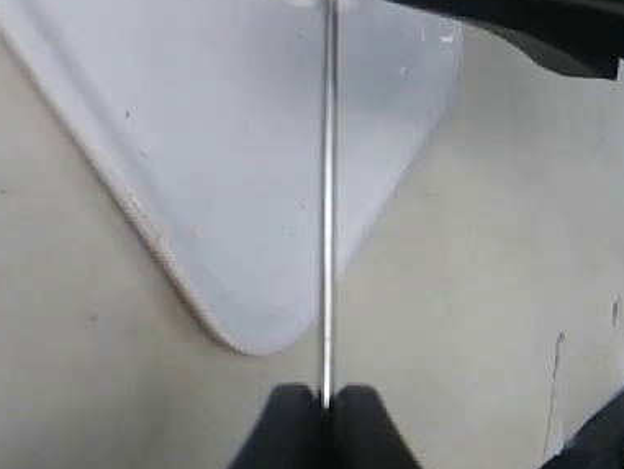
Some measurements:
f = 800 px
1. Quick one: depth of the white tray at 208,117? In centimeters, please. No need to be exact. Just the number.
23
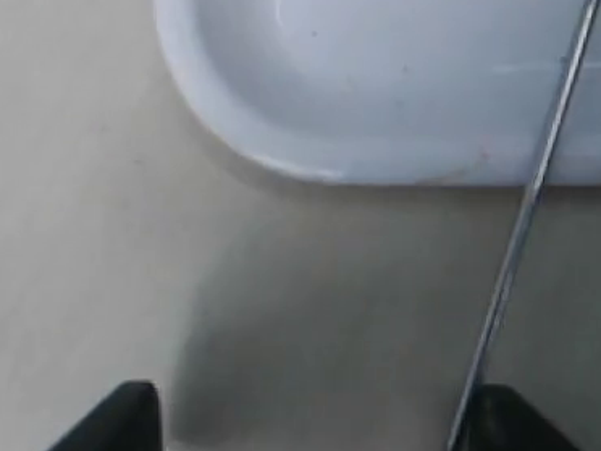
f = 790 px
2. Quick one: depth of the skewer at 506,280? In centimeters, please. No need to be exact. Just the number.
13
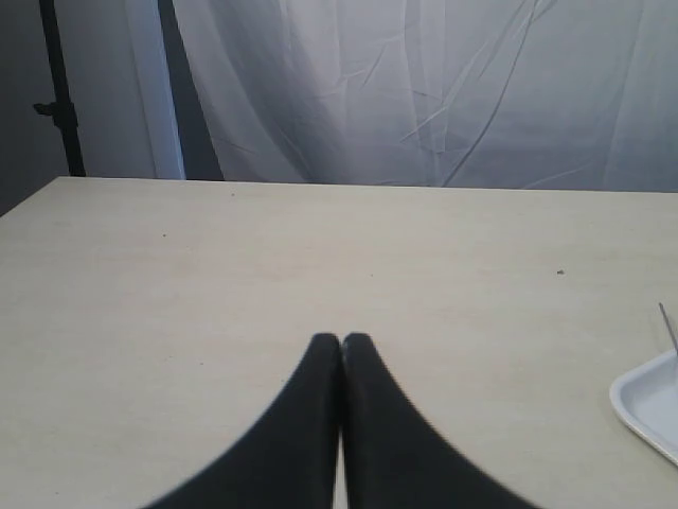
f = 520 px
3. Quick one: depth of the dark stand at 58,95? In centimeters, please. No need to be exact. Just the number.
79
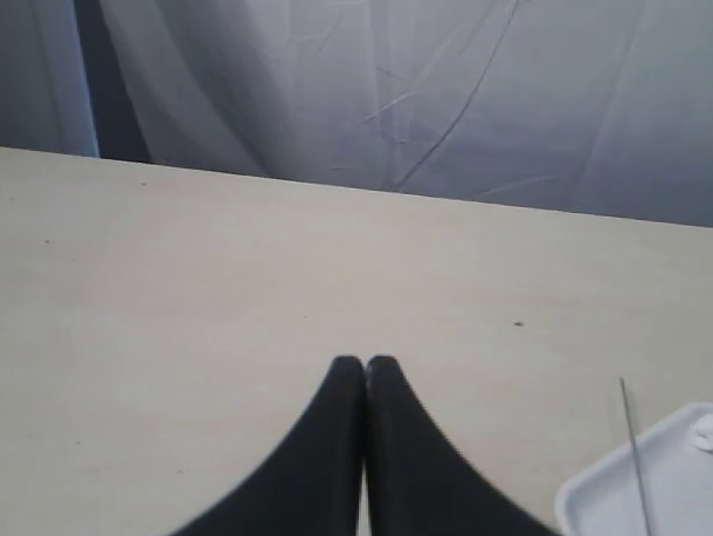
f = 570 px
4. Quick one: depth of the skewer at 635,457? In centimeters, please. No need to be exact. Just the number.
42
